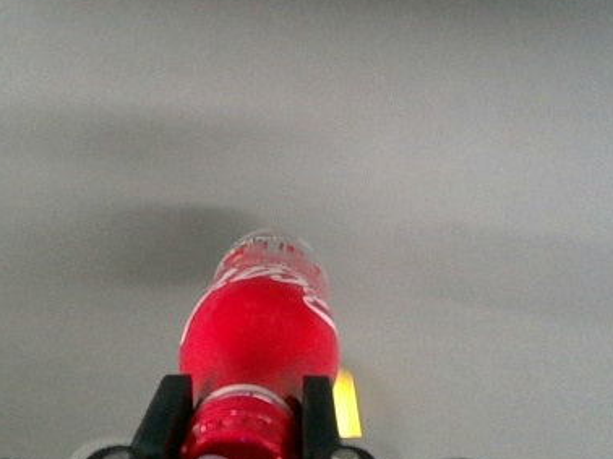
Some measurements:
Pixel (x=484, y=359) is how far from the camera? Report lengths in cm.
Looks like 44.5 centimetres.
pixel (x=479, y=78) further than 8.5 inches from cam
Yes.
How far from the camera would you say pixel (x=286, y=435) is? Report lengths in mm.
Estimated at 132 millimetres.
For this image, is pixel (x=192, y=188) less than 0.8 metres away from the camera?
Yes.
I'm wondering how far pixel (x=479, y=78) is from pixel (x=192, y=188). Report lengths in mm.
That's roughly 197 millimetres.
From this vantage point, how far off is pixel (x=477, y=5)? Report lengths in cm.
Somewhere near 37.7 centimetres.
